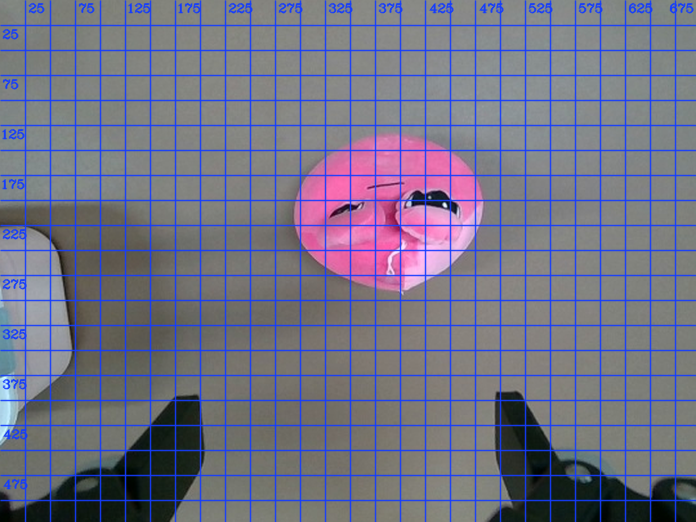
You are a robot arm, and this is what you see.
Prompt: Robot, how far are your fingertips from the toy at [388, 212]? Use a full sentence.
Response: The gap between the jaw tips and the toy at [388, 212] is about 28.6 cm.

